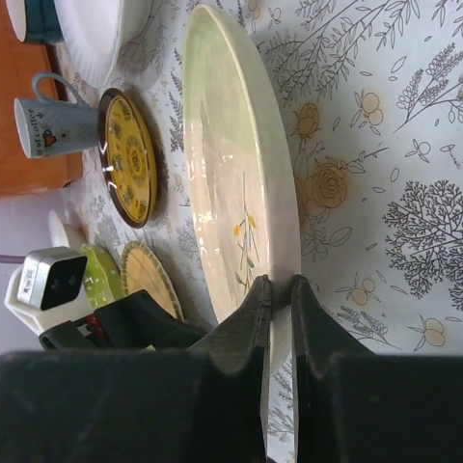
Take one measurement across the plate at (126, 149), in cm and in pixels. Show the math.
Physical span ≈ 14.6 cm
Edge pixels: (115, 89), (140, 226)
Apparent span = √((140 − 115)² + (226 − 89)²) = 139 px
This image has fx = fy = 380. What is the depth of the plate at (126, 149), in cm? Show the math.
Distance from the camera = focal length × physical span / apparent span = 380 × 14.6 / 139 = 39.9 cm
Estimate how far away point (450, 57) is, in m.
0.153
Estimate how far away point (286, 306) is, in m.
0.143
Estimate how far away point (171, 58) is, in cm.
32.0
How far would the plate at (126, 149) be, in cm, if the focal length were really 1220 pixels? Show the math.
Distance from the camera = focal length × physical span / apparent span = 1220 × 14.6 / 139 = 128.1 cm
